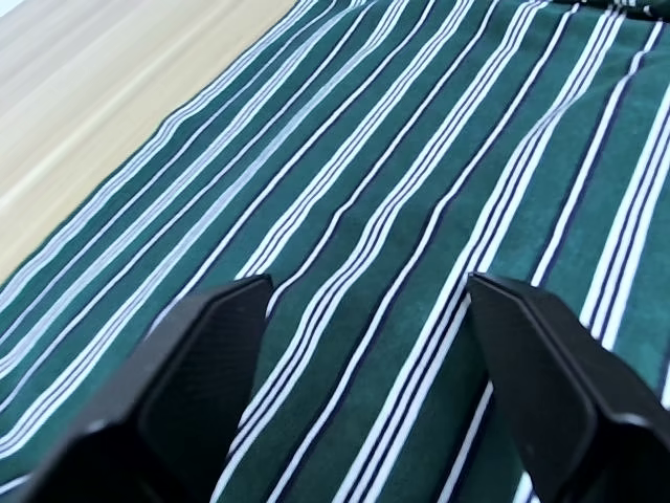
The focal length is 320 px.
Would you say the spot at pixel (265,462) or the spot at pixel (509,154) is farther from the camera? spot at pixel (509,154)
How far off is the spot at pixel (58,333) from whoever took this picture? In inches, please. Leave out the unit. 5.4
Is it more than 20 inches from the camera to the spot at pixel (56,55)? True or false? False.
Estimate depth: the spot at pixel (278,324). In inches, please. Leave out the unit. 4.4
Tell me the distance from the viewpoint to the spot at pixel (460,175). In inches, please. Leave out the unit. 4.9
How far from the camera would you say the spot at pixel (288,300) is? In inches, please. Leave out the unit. 4.6
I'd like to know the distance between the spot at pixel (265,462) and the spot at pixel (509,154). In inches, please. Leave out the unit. 5.4
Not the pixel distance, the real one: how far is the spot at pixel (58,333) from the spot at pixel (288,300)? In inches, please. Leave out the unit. 4.2
